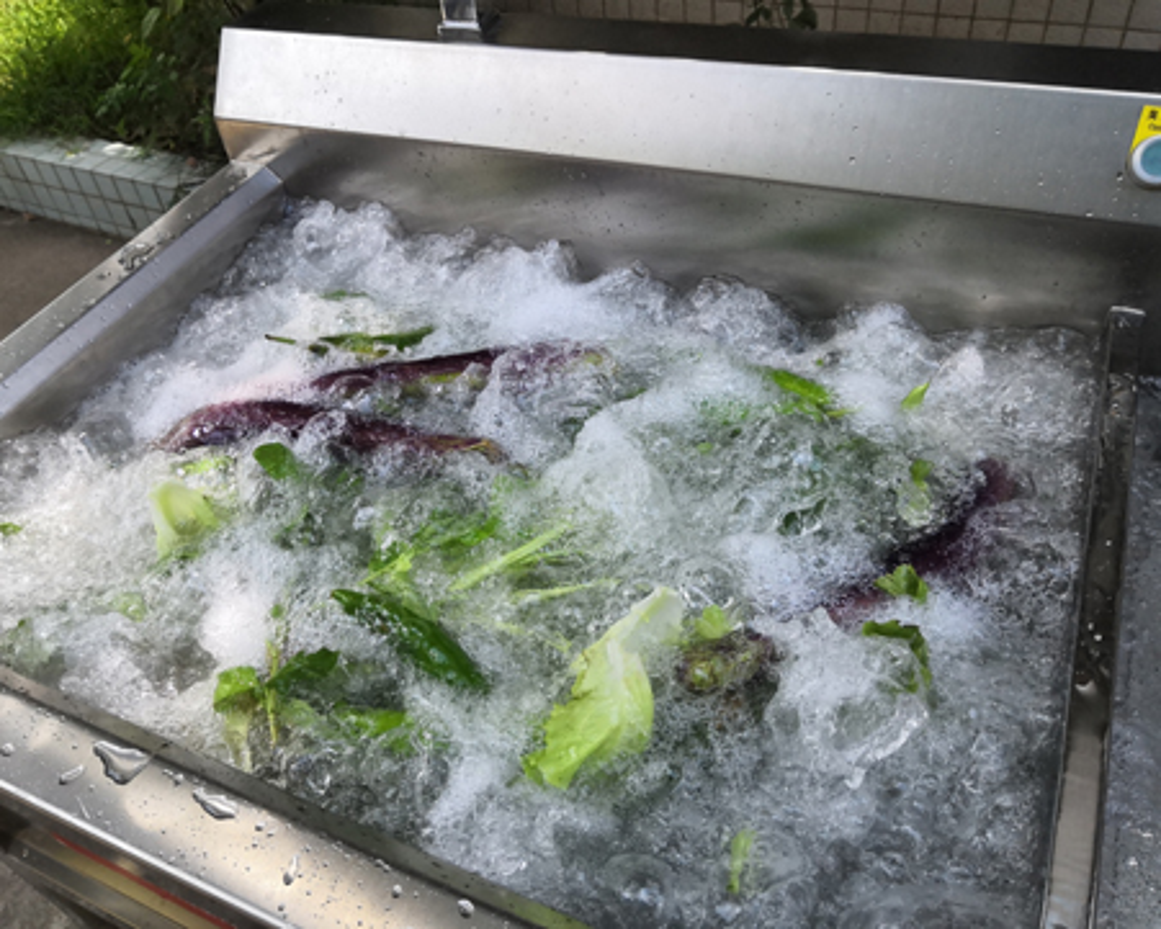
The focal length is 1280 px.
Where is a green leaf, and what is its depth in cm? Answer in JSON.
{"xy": [608, 696], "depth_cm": 84.1}
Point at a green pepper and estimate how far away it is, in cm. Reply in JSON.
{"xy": [415, 636], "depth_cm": 91.1}
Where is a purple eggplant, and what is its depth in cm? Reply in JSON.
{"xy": [299, 418], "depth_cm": 113.2}
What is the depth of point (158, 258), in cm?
126.4
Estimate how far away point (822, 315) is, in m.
1.212
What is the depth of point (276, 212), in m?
1.405
